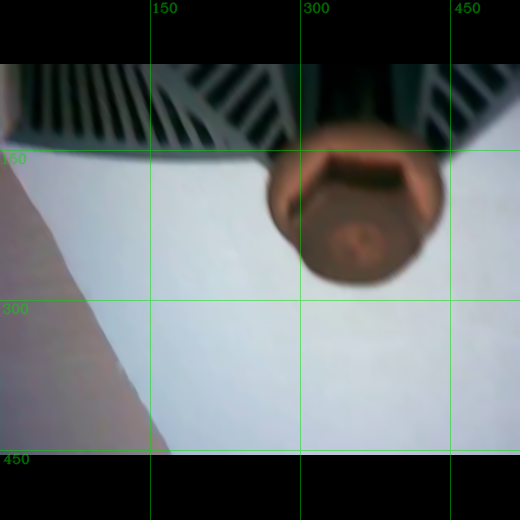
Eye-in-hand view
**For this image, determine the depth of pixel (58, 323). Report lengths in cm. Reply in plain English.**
The distance from the camera to pixel (58, 323) comes out to 17.5 centimetres.

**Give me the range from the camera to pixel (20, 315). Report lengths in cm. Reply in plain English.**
Seen from the camera, pixel (20, 315) lies at a depth of 16.8 centimetres.

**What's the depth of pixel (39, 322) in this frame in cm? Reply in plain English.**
The distance between the lens and pixel (39, 322) is 17.1 centimetres.

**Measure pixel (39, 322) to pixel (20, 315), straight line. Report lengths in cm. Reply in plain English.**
Measured in 3D, the distance from pixel (39, 322) to pixel (20, 315) is 0.9 centimetres.

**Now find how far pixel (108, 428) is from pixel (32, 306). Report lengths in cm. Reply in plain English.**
As the crow flies, pixel (32, 306) to pixel (108, 428) is 6.6 centimetres.

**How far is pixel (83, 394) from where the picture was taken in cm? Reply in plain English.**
In camera coordinates, pixel (83, 394) has a depth of 17.0 centimetres.

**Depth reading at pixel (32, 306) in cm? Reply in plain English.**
Judging by eye, pixel (32, 306) is 17.2 centimetres from the camera.

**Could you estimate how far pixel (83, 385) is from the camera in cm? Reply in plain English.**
In camera coordinates, pixel (83, 385) has a depth of 17.1 centimetres.

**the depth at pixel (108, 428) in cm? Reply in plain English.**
The distance from the camera to pixel (108, 428) is 16.9 centimetres.

